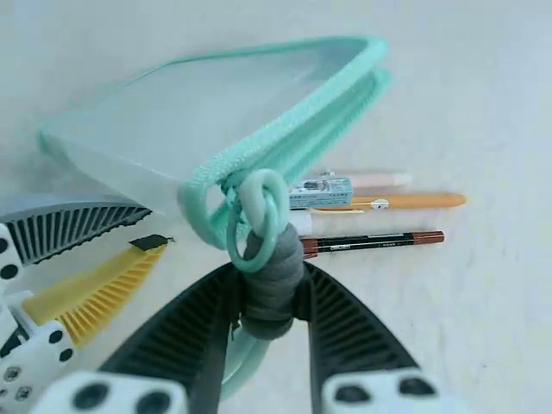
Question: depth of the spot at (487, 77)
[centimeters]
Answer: approximately 32 centimeters

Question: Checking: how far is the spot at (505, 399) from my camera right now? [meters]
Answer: approximately 0.28 meters

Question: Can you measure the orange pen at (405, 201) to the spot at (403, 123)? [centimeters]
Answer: approximately 7 centimeters

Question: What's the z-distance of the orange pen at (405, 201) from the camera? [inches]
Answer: approximately 12 inches

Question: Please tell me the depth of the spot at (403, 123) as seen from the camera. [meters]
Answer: approximately 0.31 meters

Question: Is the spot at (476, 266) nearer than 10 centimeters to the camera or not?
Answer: no

